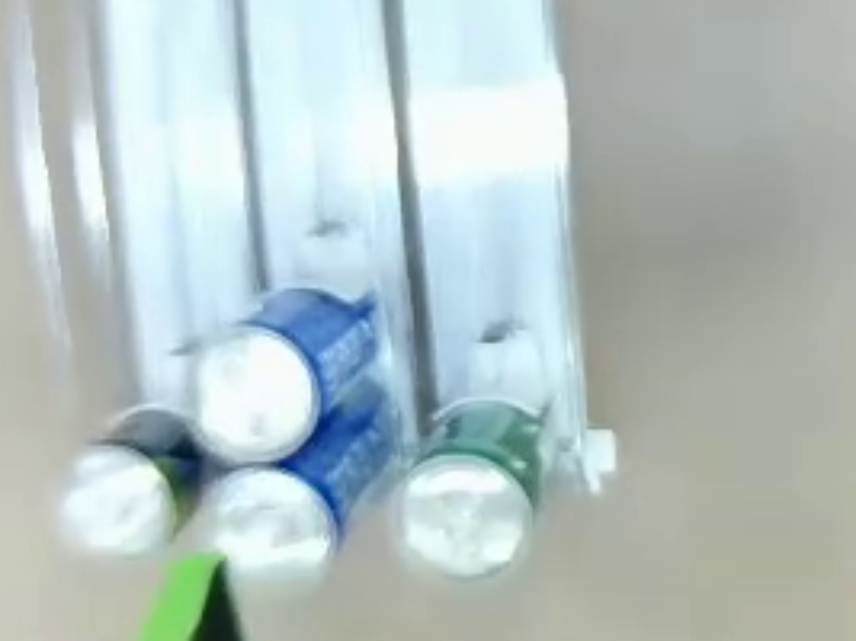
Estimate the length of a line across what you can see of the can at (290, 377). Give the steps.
Real size ≈ 4.2 cm
Edge pixels: (248, 324), (319, 414)
Size in the image = sqrt((319 - 248)^2 + (414 - 324)^2) = 115 px
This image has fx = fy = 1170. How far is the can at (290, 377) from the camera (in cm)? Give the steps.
Distance = focal length * real size / size in the image = 1170 * 4.2 / 115 = 42.7 cm
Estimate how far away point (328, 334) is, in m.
0.437
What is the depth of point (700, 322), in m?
0.540
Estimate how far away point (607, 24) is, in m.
0.527
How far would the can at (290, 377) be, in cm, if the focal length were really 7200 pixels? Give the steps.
Distance = focal length * real size / size in the image = 7200 * 4.2 / 115 = 263.0 cm
